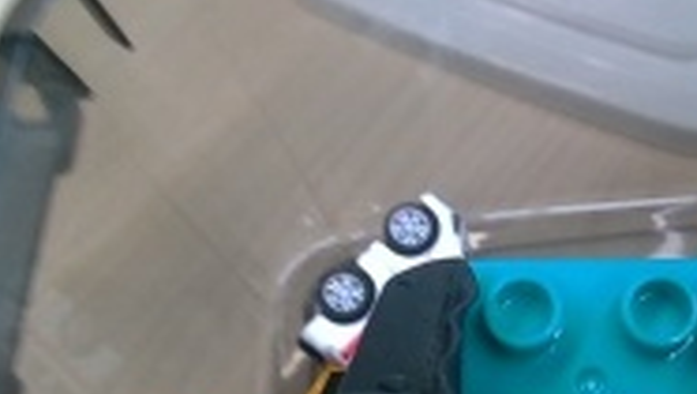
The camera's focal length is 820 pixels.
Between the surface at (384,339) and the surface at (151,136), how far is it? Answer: around 17.6 cm
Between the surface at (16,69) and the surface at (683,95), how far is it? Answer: around 19.6 cm
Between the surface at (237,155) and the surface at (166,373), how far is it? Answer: around 7.3 cm
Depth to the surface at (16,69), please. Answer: around 21.0 cm
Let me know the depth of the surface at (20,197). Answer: around 19.9 cm
